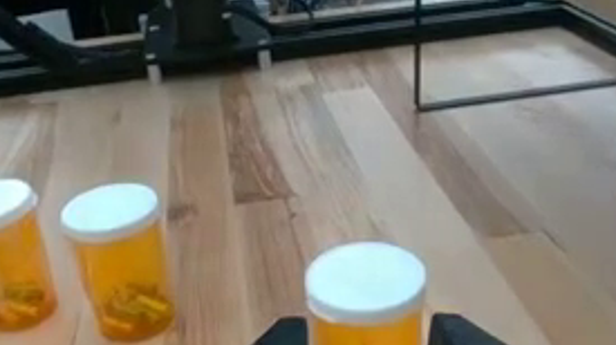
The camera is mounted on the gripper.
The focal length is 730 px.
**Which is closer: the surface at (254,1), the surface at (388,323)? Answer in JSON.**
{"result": "surface at (388,323)"}

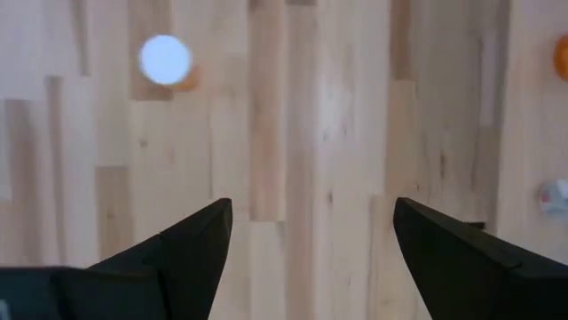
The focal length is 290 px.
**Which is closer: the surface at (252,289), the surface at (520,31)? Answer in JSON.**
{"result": "surface at (520,31)"}

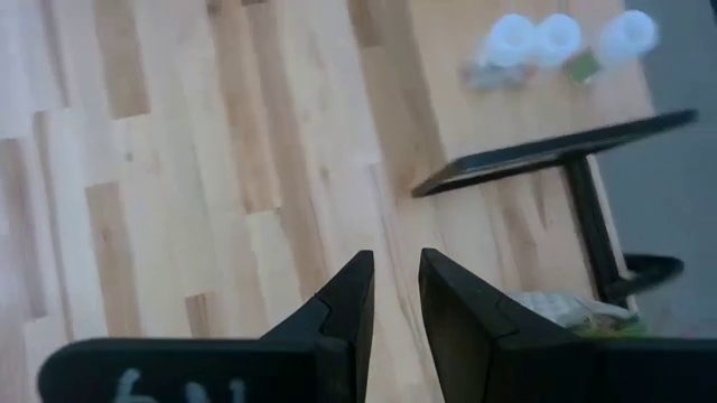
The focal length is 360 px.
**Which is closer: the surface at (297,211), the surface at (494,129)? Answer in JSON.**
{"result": "surface at (494,129)"}

